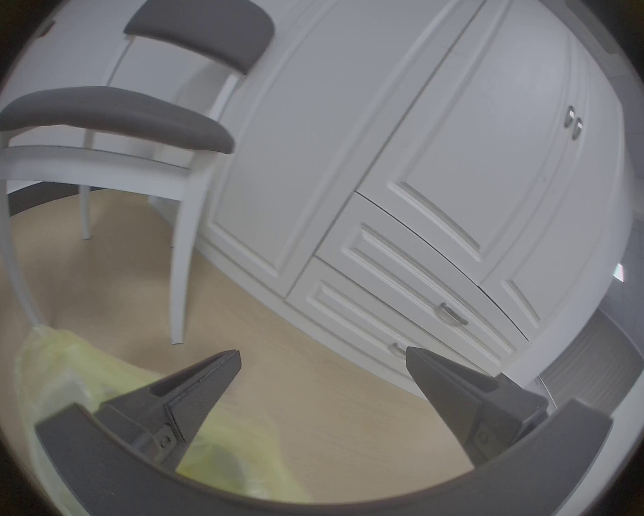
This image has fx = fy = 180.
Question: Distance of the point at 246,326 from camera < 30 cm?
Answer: no

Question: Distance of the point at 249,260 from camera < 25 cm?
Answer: no

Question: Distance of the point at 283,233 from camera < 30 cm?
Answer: no

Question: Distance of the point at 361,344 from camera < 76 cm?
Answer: yes

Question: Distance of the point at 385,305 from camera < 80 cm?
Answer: yes

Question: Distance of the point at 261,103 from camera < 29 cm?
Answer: no

